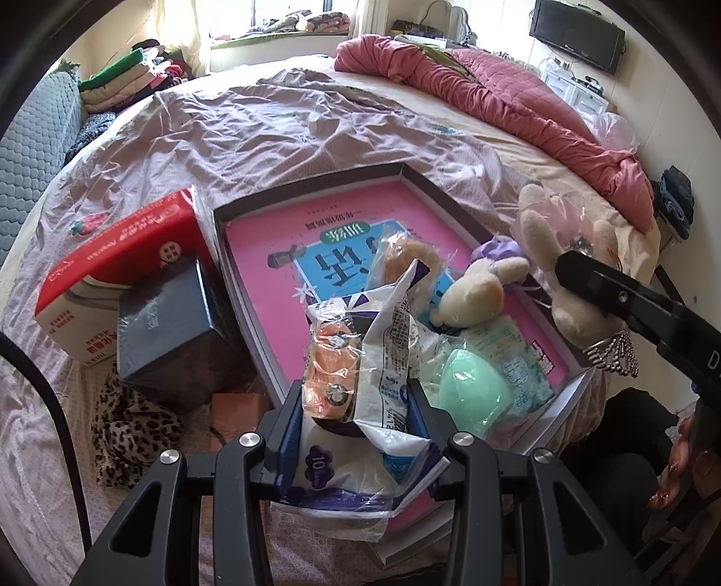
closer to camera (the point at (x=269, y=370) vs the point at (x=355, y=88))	the point at (x=269, y=370)
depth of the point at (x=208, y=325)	13 cm
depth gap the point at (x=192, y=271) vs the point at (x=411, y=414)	6 cm
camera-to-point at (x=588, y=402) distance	20 cm
